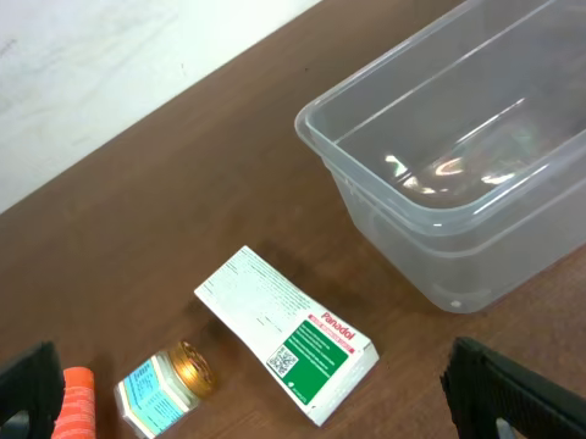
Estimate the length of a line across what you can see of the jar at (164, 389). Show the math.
True span ≈ 3.8 cm
Edges: (144, 363), (184, 415)
Span in the image = √((184 - 144)² + (415 - 363)²) = 66 px
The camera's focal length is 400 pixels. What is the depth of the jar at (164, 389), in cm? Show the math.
Distance = focal length · true span / span in the image = 400 · 3.8 / 66 = 23.0 cm
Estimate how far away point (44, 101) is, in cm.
53.7
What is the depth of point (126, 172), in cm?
50.7
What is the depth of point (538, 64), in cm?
30.8
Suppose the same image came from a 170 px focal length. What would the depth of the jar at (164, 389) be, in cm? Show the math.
Distance = focal length · true span / span in the image = 170 · 3.8 / 66 = 9.8 cm
